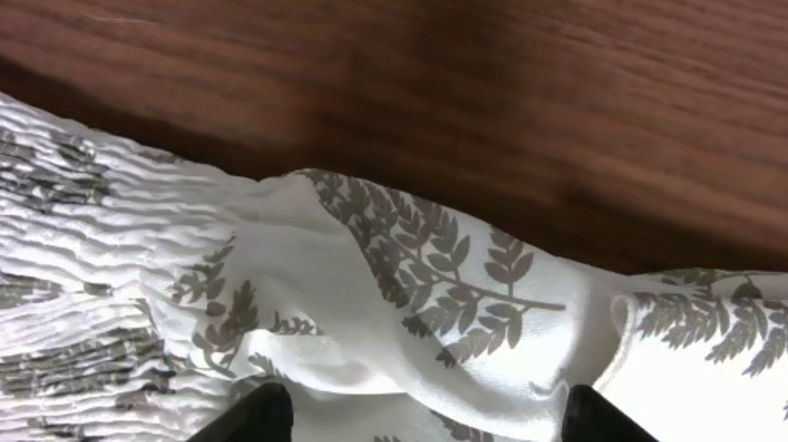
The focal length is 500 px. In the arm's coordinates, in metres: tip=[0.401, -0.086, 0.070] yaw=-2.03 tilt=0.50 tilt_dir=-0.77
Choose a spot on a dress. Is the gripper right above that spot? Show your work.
Dress: at (456, 294)
Where the gripper would land: (388, 351)
Gap right in the picture ~ 0.022 m
Gap up in the picture ~ 0.016 m
Picture right, in the arm's axes = (cos(yaw), sin(yaw)) = (cos(-2.03), sin(-2.03)) = (-0.443, -0.896)
Picture up, in the arm's axes = (-sin(yaw), cos(yaw)) = (0.896, -0.443)
Move = gap right * picture right + gap up * picture up = 0.022 * (-0.443, -0.896) + 0.016 * (0.896, -0.443) = (0.005, -0.027) m
New position = tip + move = (0.401, -0.086) + (0.005, -0.027) = (0.406, -0.113) m
Distance to move = sqrt(0.005**2 + (-0.027)**2) = 0.027 m
Lined up (within 0.02 m)? 0.027 >= 0.02, so no
